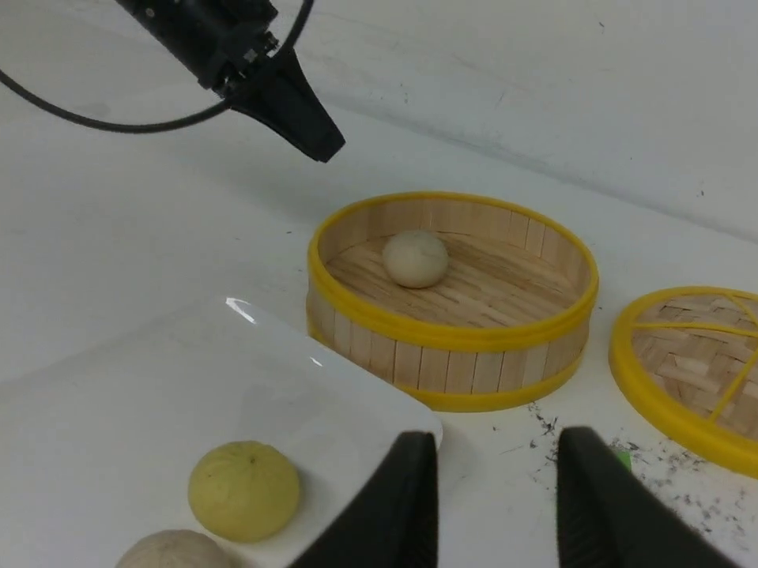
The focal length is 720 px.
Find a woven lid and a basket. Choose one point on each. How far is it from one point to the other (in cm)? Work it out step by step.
Woven lid: at (749, 380), depth: about 50.4 cm
Basket: at (472, 340), depth: about 45.8 cm
Offset in the image plane: about 19.7 cm
Depth offset = 50.4 - 45.8 = 4.6 cm
Straight-line distance = sqrt(offset in the image plane^2 + depth offset^2) = sqrt(19.7^2 + 4.6^2) = 20.2 cm
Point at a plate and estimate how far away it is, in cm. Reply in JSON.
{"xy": [78, 443], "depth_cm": 42.1}
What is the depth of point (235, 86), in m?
0.444
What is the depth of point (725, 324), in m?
0.557
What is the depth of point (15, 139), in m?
0.804
